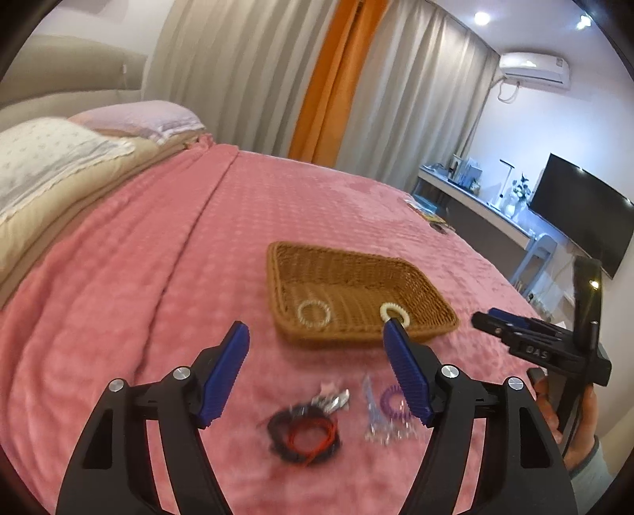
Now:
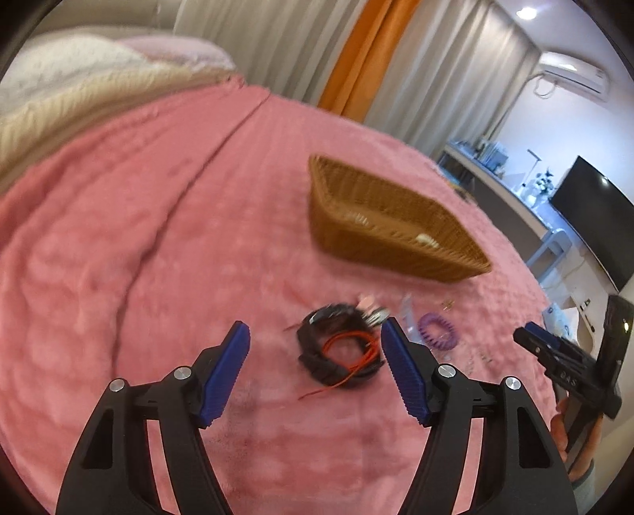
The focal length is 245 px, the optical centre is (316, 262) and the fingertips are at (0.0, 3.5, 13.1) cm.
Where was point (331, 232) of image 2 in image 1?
[291, 334]
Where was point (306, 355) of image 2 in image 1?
[276, 443]
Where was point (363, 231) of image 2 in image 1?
[317, 335]
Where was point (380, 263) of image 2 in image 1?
[343, 346]
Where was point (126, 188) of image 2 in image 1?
[110, 300]
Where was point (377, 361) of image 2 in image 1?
[336, 442]
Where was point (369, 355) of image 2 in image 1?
[328, 440]
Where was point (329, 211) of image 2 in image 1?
[283, 321]
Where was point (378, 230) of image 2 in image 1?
[333, 327]
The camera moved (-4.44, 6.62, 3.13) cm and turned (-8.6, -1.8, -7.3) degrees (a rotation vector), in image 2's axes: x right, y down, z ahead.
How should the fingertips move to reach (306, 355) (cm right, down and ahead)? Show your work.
Match in image 1: (276, 443)
Lens distortion: too large to triangulate
Depth by eye ≈ 16.5 cm
Right of the camera ≈ -0.7 cm
Down from the camera ≈ 6.6 cm
Offset = (right, down, depth) - fingertips = (-0.7, 6.6, 16.5) - (0.0, 3.5, 13.1) = (-0.7, 3.1, 3.4) cm
Would the fingertips close on that exact spot? no
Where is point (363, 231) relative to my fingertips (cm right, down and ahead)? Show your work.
Match in image 1: (317, 335)
Lens distortion: small
Without the rotation = (317, 335) rotated by (8.6, 1.8, 7.3) degrees = (318, 297)
Disparity in y = 297 - 231 = 66 px
Pixels from centre = 297 - 262 = 35 px
Depth = (focal length × move down - pixels from centre × move ahead) / disparity = (245 × 6.62 - 35 × 3.13) / 66 = (1621.9 - 109.55) / 66 = 1512.35 / 66 = 22.9 cm
Right of the camera = (x - centre x) × depth / focal length = (363 - 316) × 22.9 / 245 = 4.4 cm
Down from the camera = (y - centre y) × depth / focal length = (231 - 262) × 22.9 / 245 = -2.9 cm
Offset = (right, down, depth) - fingertips = (4.4, -2.9, 22.9) - (0.0, 3.5, 13.1) = (4.4, -6.4, 9.8) cm
Would the fingertips close on that exact spot? no
